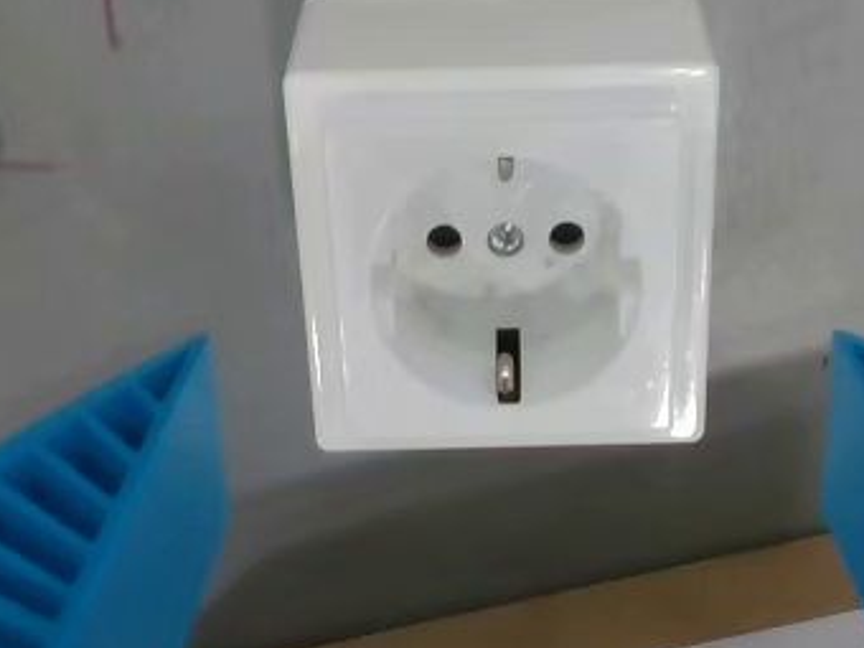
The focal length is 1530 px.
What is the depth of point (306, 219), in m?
0.222
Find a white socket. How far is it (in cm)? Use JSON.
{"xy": [504, 146], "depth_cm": 21.5}
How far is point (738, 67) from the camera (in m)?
0.261
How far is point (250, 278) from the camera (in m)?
0.278
